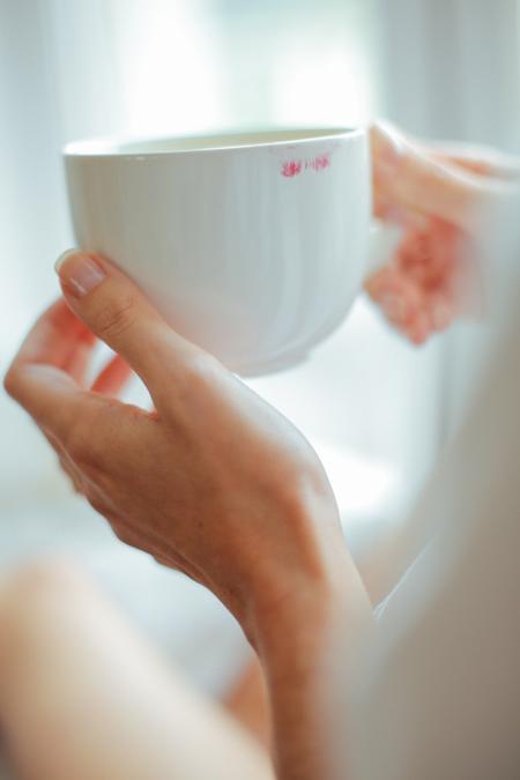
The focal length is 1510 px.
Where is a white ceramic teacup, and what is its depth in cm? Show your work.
Position in the image: (234, 232)
Edge pixels: (69, 191), (363, 267)
Size in pixels = √((363 − 69)² + (267 − 191)²) = 304 px
Actual size ≈ 10.5 cm
Distance = focal length × actual size / size in pixels = 1510 × 10.5 / 304 = 52.2 cm
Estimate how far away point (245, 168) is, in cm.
50.6
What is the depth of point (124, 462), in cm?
53.8
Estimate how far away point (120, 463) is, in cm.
54.0
